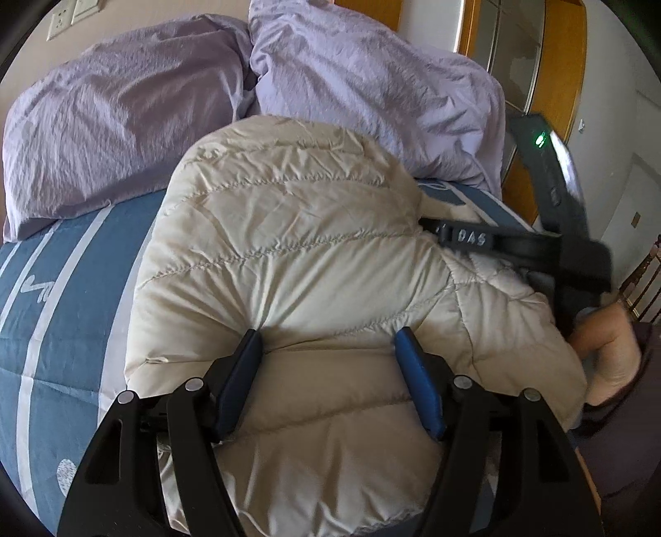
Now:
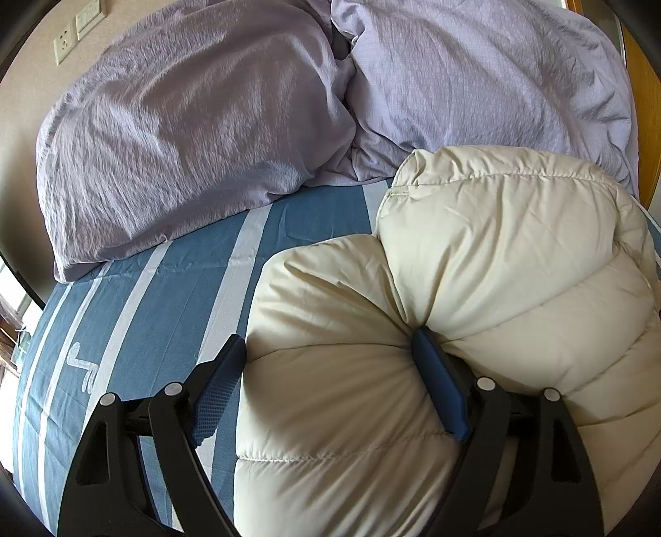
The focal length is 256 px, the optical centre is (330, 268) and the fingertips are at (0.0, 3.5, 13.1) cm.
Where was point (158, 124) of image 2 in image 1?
[127, 118]
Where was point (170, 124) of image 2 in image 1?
[134, 119]
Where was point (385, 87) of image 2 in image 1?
[269, 111]
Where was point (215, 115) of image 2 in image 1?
[163, 118]
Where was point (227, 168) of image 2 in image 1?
[164, 154]
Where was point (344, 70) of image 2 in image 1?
[247, 99]
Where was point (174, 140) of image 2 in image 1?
[135, 131]
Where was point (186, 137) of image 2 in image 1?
[142, 130]
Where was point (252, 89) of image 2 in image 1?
[189, 105]
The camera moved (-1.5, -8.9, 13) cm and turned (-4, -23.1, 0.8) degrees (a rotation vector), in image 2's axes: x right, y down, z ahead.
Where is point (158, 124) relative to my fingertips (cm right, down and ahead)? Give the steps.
Match in image 1: (127, 118)
Lens distortion: too large to triangulate
Depth ≈ 17.7 cm
Right of the camera ≈ -16.8 cm
Down from the camera ≈ -14.0 cm
Offset = (right, down, depth) − fingertips = (-16.8, -14.0, 17.7) − (0.0, 3.5, 13.1) = (-16.8, -17.5, 4.6) cm
Between the fingers? no
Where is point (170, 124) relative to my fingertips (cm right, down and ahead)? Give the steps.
Match in image 1: (134, 119)
Lens distortion: too large to triangulate
Depth ≈ 18.2 cm
Right of the camera ≈ -15.5 cm
Down from the camera ≈ -13.9 cm
Offset = (right, down, depth) − fingertips = (-15.5, -13.9, 18.2) − (0.0, 3.5, 13.1) = (-15.5, -17.4, 5.1) cm
Between the fingers? no
